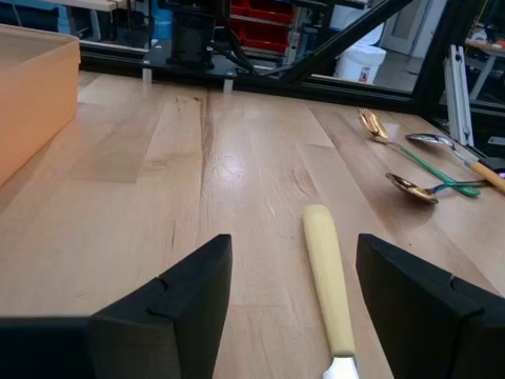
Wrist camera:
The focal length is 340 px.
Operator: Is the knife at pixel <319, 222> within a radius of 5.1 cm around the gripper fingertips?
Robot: no
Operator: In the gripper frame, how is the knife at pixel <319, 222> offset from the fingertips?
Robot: right: 2.4 cm, down: 3.8 cm and forward: 10.3 cm
